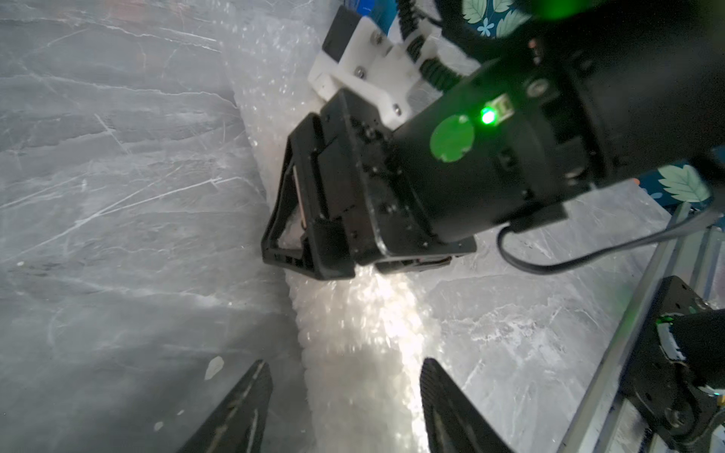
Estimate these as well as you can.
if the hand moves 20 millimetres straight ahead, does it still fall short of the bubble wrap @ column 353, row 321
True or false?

True.

